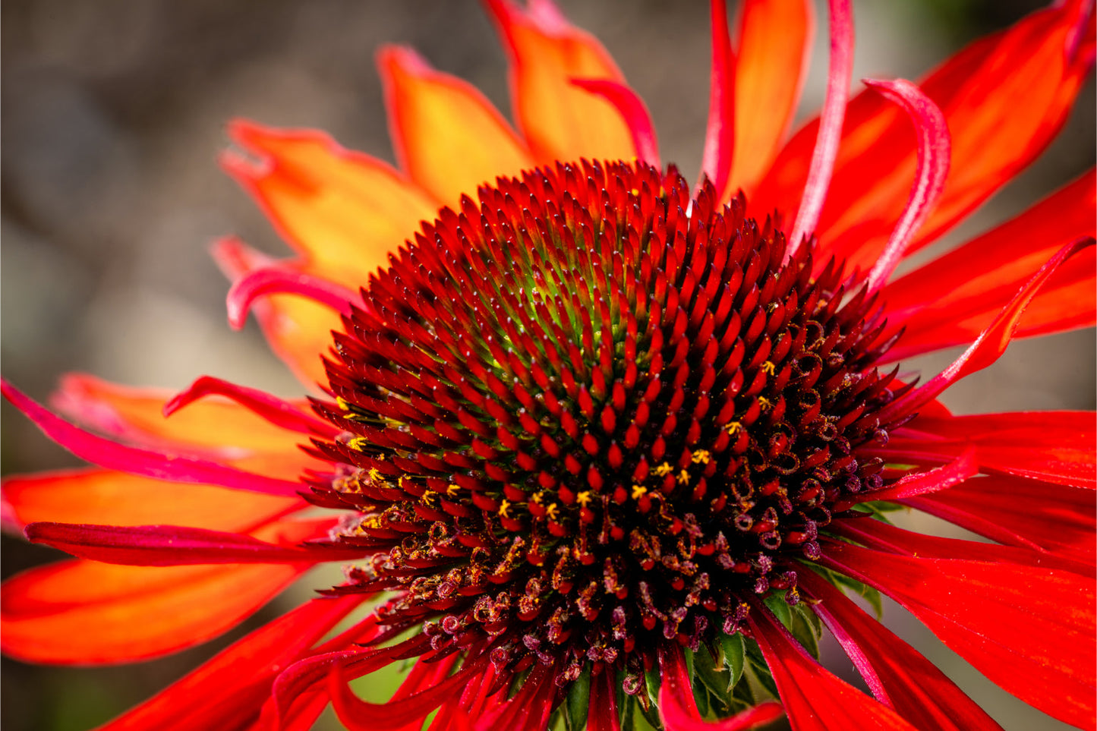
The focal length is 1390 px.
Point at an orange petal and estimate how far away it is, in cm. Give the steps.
Position in the image: (175, 428)
Edges: (51, 398), (301, 441)
Size in pixels = √((301 - 51)² + (441 - 398)²) = 254 px
True size ≈ 1.8 cm
Depth = focal length · true size / size in pixels = 1390 · 1.8 / 254 = 9.9 cm
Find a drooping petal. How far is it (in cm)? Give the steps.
Position in the image: (180, 543)
Edges: (29, 537), (361, 553)
Size in pixels = √((361 - 29)² + (553 - 537)²) = 332 px
True size ≈ 1.7 cm
Depth = focal length · true size / size in pixels = 1390 · 1.7 / 332 = 7.1 cm
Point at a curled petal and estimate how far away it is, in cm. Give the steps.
Position in the image: (922, 174)
Edges: (877, 288), (924, 95)
Size in pixels = √((924 - 877)² + (288 - 95)²) = 199 px
True size ≈ 1.1 cm
Depth = focal length · true size / size in pixels = 1390 · 1.1 / 199 = 7.7 cm
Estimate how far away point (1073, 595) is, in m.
0.065
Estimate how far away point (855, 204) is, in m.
0.091
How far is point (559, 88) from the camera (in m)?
0.104
